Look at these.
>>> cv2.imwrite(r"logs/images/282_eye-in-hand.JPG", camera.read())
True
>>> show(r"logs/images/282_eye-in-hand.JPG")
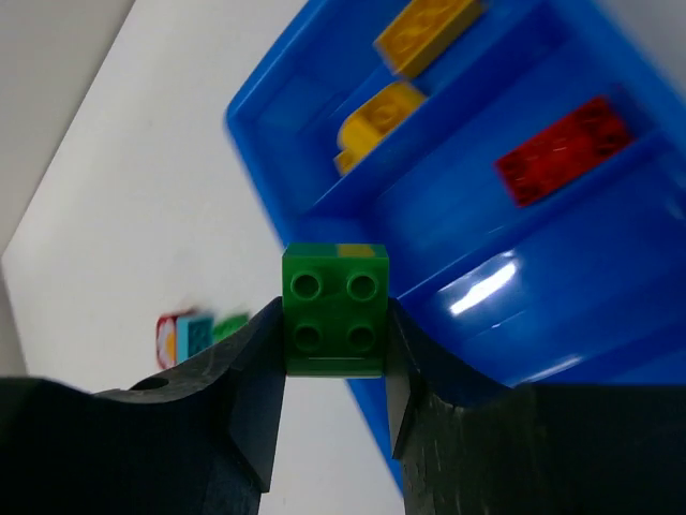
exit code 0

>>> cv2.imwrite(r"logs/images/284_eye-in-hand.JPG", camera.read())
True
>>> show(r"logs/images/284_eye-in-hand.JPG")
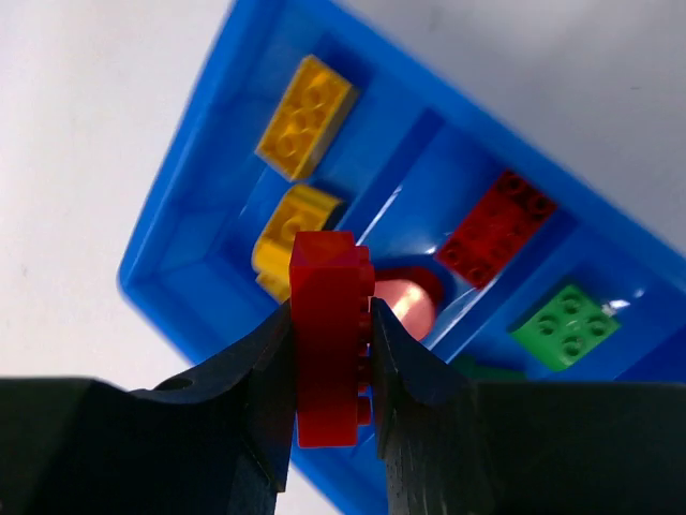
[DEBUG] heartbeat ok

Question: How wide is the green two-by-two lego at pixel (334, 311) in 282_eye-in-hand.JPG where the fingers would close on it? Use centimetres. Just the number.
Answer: 3.1

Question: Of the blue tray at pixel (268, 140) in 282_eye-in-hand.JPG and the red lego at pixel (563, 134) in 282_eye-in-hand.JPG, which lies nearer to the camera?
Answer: red lego

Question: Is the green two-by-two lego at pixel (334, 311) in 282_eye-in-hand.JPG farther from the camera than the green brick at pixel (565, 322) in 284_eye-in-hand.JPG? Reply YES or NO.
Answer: NO

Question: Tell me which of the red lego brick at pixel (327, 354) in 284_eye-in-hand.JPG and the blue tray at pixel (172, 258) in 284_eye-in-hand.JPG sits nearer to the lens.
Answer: red lego brick

